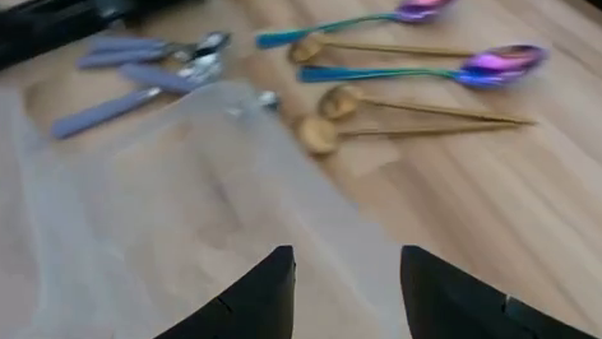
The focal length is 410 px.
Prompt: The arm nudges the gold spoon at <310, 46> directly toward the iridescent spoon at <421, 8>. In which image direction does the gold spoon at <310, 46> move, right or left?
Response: right

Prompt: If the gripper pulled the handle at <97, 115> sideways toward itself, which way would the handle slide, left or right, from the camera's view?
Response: right

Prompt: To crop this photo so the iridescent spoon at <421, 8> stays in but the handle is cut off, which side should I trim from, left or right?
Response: left

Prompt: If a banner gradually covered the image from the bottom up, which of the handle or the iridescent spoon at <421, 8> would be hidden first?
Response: the handle

